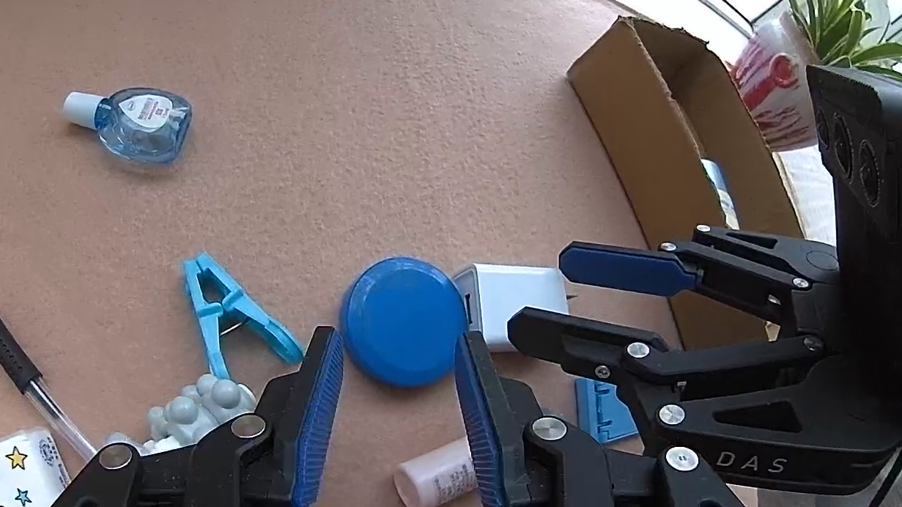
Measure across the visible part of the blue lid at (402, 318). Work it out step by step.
True size ≈ 4.8 cm
Edge pixels: (381, 380), (423, 261)
Size in the image = √((423 − 381)² + (380 − 261)²) = 126 px
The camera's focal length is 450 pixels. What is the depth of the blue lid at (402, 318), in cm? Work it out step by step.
Distance from the camera = focal length × true size / size in the image = 450 × 4.8 / 126 = 17.1 cm
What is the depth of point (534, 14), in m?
0.308
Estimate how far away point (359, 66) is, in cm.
21.7
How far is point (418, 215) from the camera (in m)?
0.198
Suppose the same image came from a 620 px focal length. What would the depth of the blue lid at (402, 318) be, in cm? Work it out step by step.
Distance from the camera = focal length × true size / size in the image = 620 × 4.8 / 126 = 23.6 cm
